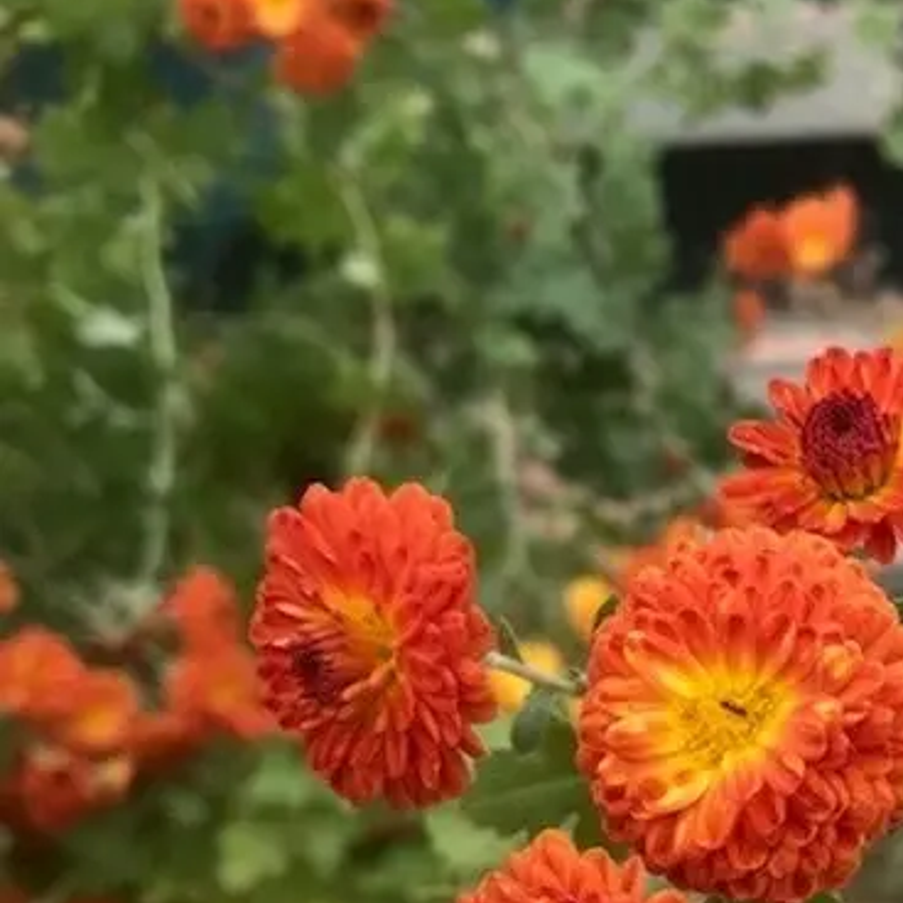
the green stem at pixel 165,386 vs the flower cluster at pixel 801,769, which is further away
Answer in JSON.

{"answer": "green stem"}

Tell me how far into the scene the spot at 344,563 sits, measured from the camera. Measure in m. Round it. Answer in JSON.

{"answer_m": 0.45}

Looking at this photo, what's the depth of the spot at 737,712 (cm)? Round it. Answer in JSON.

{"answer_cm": 43}

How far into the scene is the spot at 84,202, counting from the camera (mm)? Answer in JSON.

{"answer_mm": 859}

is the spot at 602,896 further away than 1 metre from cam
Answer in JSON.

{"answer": false}

